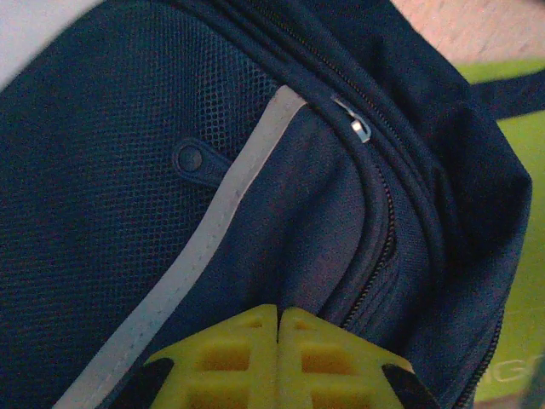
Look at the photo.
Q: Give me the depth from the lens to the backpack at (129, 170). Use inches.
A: Looks like 4.4 in.
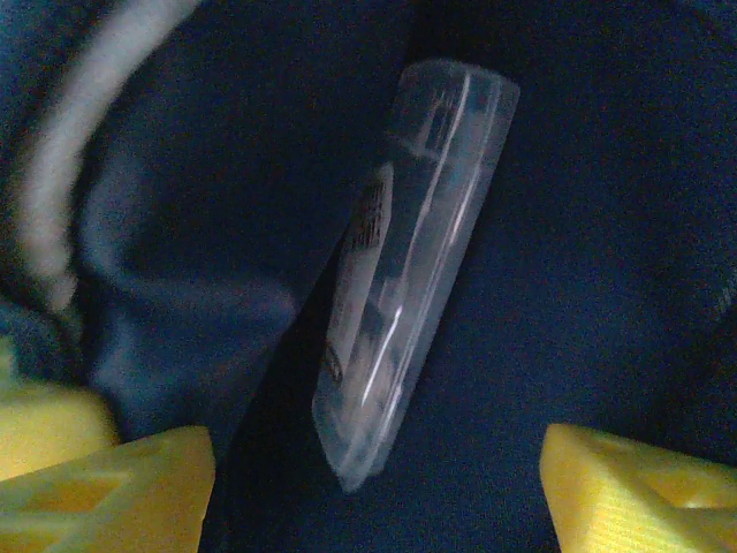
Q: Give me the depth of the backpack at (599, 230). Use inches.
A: Looks like 4.5 in.
